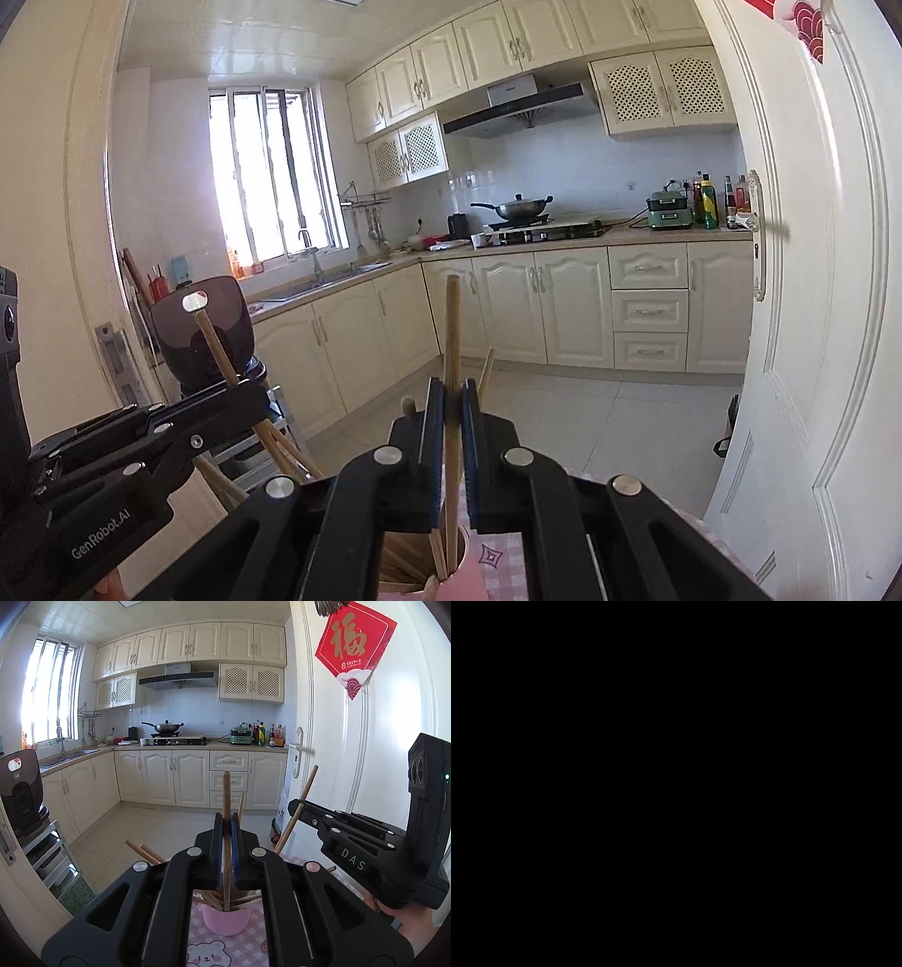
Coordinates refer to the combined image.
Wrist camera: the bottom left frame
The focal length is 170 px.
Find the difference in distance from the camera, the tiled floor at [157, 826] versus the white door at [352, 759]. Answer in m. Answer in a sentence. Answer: The depth of the tiled floor at [157, 826] minus the depth of the white door at [352, 759] comes out to 1.20 metres.
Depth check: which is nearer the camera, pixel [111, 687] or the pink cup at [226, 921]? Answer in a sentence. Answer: Of pixel [111, 687] and the pink cup at [226, 921], the camera is closer to the pink cup at [226, 921].
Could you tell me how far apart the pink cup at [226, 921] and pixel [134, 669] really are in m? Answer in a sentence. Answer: As the crow flies, the pink cup at [226, 921] to pixel [134, 669] is 2.38 metres.
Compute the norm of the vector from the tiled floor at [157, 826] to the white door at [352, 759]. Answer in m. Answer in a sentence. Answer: As the crow flies, the tiled floor at [157, 826] to the white door at [352, 759] is 1.72 metres.
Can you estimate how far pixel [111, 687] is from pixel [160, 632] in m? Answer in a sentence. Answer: The direct distance between pixel [160, 632] and pixel [111, 687] works out to 0.99 metres.
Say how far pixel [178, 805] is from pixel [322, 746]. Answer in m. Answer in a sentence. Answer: The straight-line distance between pixel [178, 805] and pixel [322, 746] is 1.71 metres.
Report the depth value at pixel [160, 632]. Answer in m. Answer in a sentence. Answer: Pixel [160, 632] appears at a camera distance of 1.47 metres.
